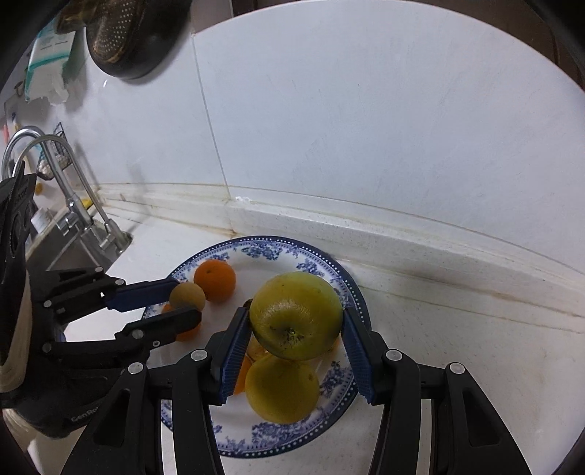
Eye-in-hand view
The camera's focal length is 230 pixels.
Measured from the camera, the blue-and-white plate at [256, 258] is 236 mm away.
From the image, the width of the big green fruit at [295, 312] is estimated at 46 mm.
